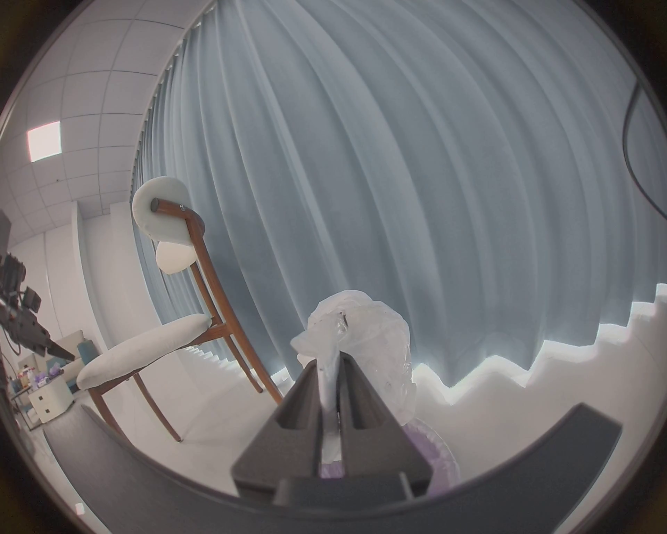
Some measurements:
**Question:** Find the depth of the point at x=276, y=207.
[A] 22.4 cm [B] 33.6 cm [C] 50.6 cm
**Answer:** C

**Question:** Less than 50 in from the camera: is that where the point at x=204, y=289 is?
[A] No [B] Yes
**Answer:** B

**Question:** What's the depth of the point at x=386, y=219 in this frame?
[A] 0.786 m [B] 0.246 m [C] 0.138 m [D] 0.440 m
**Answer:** D

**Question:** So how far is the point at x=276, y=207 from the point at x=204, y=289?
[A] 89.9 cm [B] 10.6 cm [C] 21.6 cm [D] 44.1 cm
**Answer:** D

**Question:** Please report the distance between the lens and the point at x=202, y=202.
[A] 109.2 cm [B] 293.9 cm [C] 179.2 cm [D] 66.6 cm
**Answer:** D

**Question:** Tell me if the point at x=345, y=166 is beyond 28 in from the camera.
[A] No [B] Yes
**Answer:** A

